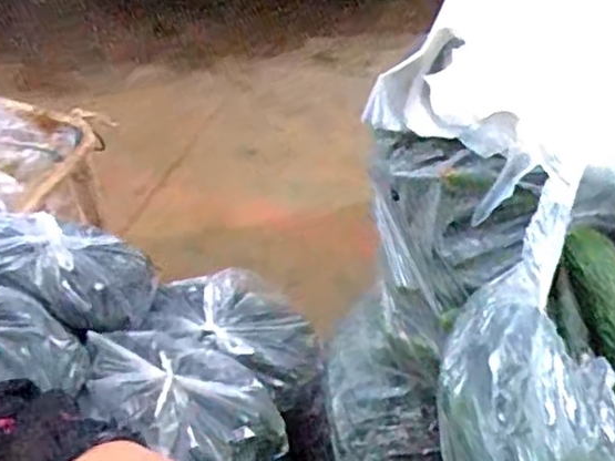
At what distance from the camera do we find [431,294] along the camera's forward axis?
660 millimetres

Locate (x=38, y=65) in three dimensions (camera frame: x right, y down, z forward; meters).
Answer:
(-0.840, -0.513, 2.203)

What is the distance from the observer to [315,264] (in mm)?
1938

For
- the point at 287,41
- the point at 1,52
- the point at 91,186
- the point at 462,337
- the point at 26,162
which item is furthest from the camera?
the point at 287,41

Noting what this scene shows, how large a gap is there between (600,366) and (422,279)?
30.9 centimetres

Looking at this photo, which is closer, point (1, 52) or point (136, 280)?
point (136, 280)

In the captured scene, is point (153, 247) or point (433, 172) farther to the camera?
point (153, 247)

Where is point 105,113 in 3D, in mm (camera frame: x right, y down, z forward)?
(-596, -345, 2087)

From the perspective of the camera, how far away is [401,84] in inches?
27.60

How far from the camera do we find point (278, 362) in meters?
1.16

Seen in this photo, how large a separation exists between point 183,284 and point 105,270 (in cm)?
13.8

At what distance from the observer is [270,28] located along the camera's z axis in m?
2.46

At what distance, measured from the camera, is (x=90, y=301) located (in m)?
1.15

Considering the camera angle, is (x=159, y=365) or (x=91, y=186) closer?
(x=159, y=365)

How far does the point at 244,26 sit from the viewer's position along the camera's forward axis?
251.2 centimetres

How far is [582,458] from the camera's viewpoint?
0.35 metres

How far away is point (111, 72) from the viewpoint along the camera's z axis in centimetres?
213.9

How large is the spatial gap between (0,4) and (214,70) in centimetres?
68.0

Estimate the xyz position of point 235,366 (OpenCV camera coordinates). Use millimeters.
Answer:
(-112, 212, 1102)

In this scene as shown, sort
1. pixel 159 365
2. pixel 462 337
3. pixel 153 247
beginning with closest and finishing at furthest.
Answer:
pixel 462 337 < pixel 159 365 < pixel 153 247

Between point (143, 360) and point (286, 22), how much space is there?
1.67 meters

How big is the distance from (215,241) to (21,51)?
87.6cm

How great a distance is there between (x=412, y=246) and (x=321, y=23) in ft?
6.39
